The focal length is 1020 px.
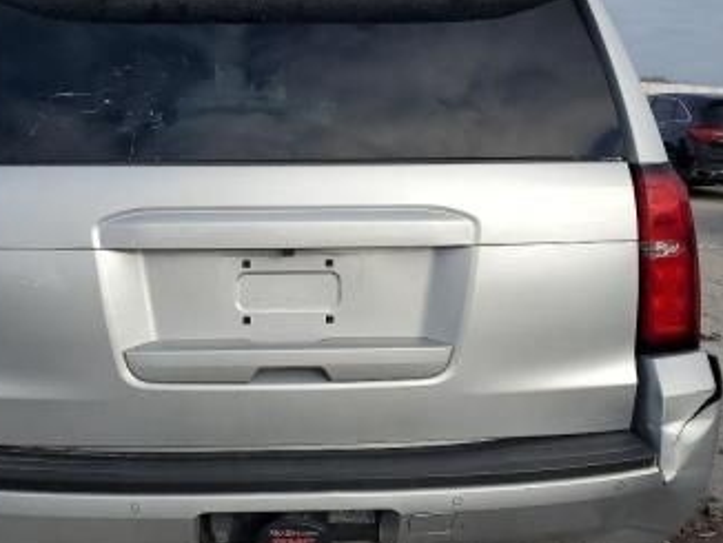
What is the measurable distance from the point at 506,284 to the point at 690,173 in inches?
576

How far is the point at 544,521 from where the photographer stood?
8.19 feet

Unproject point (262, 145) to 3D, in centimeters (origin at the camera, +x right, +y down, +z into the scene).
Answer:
(-24, -30, 243)

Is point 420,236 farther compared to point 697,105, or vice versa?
point 697,105

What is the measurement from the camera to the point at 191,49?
98.5 inches

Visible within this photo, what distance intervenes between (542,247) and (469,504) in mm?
626

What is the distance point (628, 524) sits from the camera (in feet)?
8.51

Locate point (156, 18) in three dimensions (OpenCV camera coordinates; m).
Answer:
(-0.52, -0.64, 2.52)

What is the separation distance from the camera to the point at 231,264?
2.37m

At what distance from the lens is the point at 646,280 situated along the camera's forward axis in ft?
8.38

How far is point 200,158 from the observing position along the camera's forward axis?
2.40 metres

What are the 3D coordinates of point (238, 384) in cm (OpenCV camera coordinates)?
(-29, 26, 239)

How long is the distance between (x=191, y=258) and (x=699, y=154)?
14836 millimetres

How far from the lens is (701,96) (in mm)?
16376

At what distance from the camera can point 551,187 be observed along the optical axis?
2.48 m

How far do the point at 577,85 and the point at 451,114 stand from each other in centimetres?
37

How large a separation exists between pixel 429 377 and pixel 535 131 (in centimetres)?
67

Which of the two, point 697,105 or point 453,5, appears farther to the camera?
point 697,105

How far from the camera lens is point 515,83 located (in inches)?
102

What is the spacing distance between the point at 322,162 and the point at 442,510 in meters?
0.86
